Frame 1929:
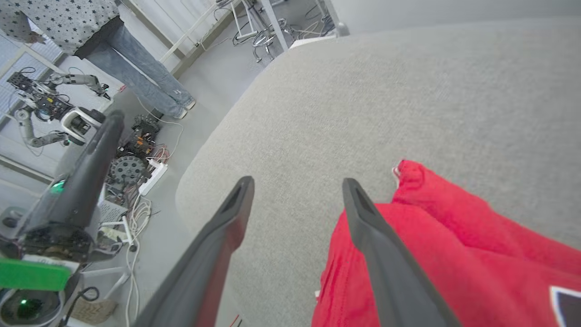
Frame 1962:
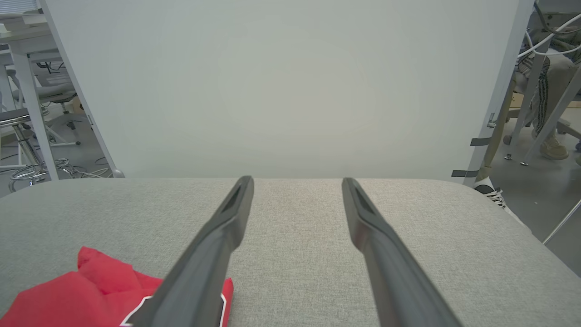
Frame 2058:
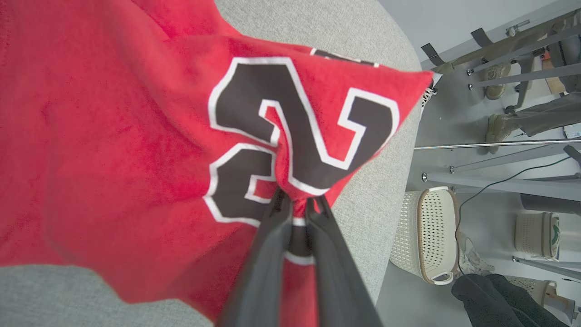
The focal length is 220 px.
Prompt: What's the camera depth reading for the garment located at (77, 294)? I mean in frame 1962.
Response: roughly 0.20 m

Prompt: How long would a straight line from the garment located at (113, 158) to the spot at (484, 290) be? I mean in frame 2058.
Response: roughly 0.99 m

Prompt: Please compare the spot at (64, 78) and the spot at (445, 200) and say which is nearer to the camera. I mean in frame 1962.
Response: the spot at (445, 200)

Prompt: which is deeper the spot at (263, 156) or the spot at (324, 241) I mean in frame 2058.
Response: the spot at (263, 156)

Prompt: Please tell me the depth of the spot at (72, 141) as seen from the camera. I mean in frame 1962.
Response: roughly 2.22 m

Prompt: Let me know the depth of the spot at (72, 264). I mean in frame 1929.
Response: roughly 0.16 m

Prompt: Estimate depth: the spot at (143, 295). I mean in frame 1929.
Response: roughly 1.44 m

